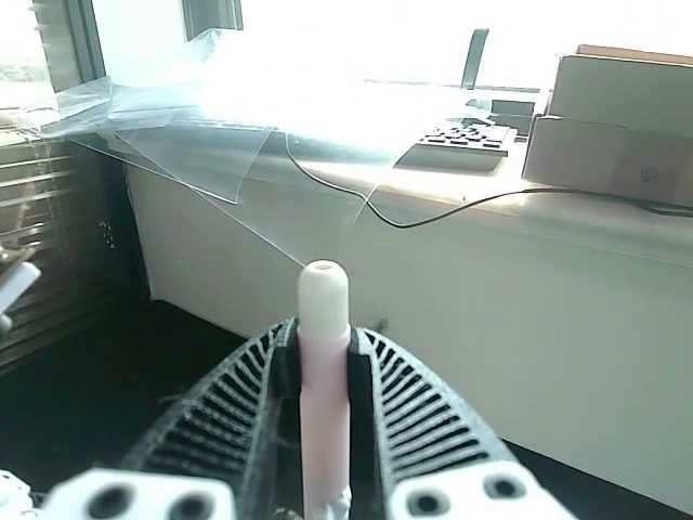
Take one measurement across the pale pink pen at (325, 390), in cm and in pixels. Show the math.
Actual size: about 1.3 cm
Edge pixels: (301, 390), (347, 390)
Size in pixels = 347 - 301 = 46 px
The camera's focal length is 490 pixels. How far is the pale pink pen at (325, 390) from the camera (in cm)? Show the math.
Distance from the camera = focal length * actual size / size in pixels = 490 * 1.3 / 46 = 13.8 cm
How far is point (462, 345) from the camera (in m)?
0.498
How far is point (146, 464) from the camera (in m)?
0.082
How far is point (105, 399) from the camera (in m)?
0.589
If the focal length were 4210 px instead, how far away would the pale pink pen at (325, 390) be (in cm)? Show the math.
Distance from the camera = focal length * actual size / size in pixels = 4210 * 1.3 / 46 = 119.0 cm
